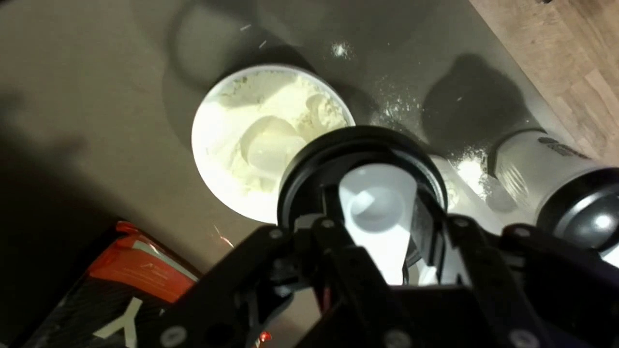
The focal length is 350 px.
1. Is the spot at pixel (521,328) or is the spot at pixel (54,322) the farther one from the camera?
The spot at pixel (54,322) is farther.
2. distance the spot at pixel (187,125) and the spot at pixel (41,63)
Roughly 16 cm.
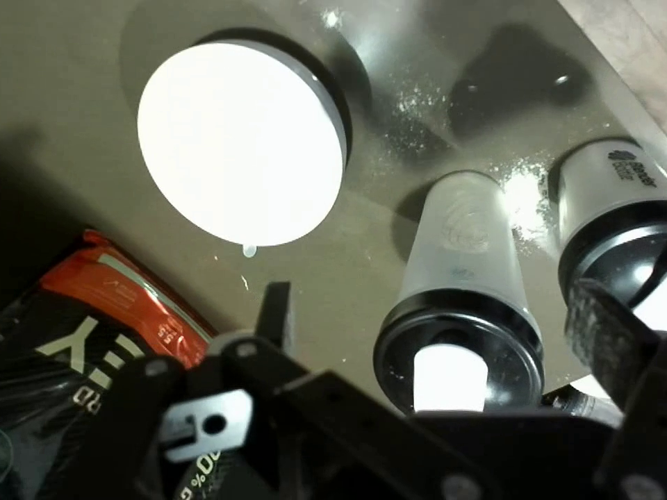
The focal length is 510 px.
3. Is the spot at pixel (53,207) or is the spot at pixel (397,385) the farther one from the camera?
The spot at pixel (53,207) is farther.
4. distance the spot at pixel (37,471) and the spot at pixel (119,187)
Roughly 27 cm.
